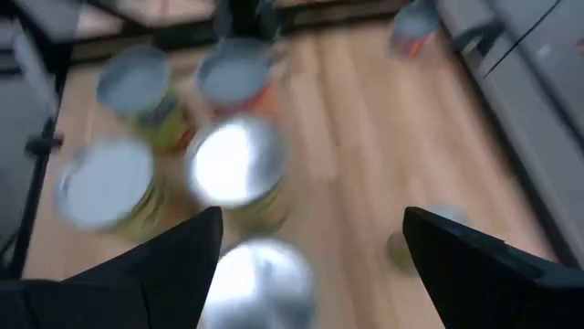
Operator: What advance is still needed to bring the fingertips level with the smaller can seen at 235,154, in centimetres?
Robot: 9.7 centimetres
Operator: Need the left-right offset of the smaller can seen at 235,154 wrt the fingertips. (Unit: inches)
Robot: 1.9 inches to the left
